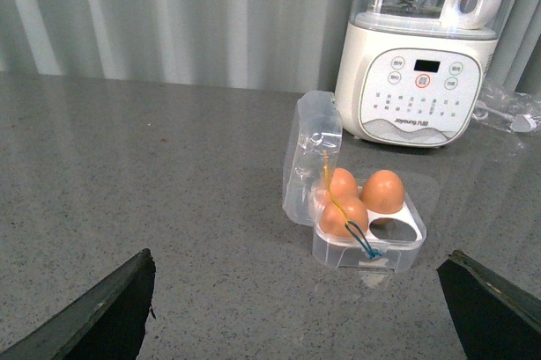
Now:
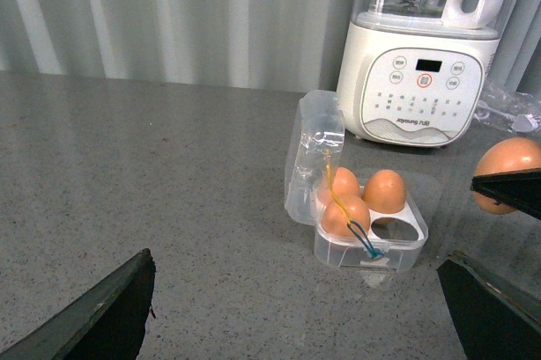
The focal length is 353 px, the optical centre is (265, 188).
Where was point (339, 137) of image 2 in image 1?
[337, 138]
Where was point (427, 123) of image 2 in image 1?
[426, 123]
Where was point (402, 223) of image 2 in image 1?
[400, 223]
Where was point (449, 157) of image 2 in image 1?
[448, 157]
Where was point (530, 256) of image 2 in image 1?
[529, 256]
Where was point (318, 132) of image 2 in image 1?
[315, 133]
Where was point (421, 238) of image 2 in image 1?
[419, 238]
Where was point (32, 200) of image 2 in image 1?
[30, 201]
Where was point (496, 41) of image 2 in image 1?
[494, 42]
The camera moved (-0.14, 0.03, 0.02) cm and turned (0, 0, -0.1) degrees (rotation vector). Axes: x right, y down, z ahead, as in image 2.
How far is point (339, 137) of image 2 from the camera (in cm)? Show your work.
Match in image 1: (337, 138)
Lens distortion: small
Without the rotation = (337, 138) rotated by (0, 0, 0.1) degrees = (337, 138)
Shift in x = 337 − 339 = -2 px, too small to triangulate
Estimated depth ≈ 28.7 cm
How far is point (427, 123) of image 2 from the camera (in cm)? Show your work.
Match in image 1: (426, 123)
Lens distortion: small
Without the rotation = (426, 123) rotated by (0, 0, 0.1) degrees = (426, 123)
Shift in x = 426 − 427 = -1 px, too small to triangulate
Estimated depth ≈ 49.7 cm
